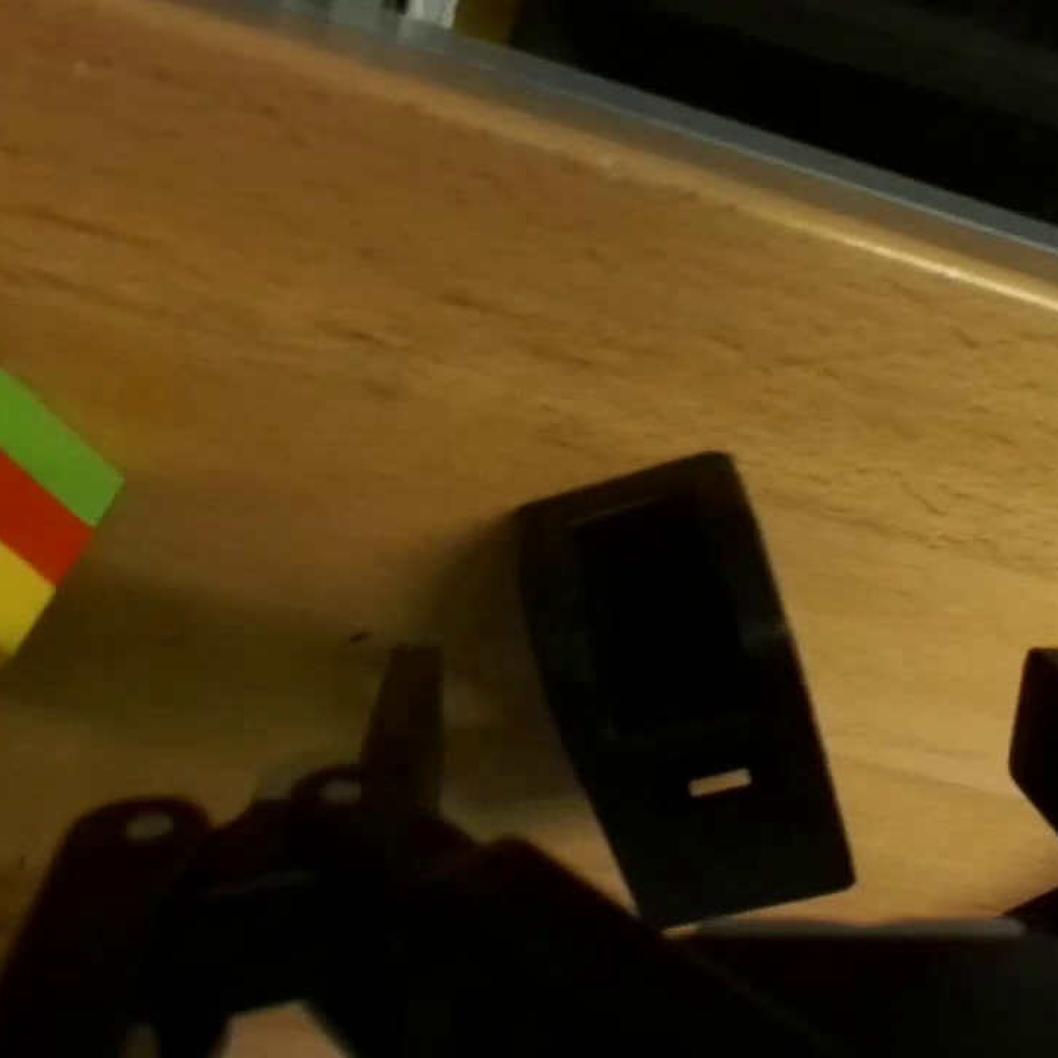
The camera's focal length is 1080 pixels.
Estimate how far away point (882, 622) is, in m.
0.232
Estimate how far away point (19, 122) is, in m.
0.173
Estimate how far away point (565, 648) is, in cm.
19.7
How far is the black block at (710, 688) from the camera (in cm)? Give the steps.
True span ≈ 4.5 cm
Edges: (558, 734), (799, 663)
Span in pixels = √((799 − 558)² + (734 − 663)²) = 251 px
Depth = focal length × true span ÷ span in pixels = 1080 × 4.5 ÷ 251 = 19.4 cm
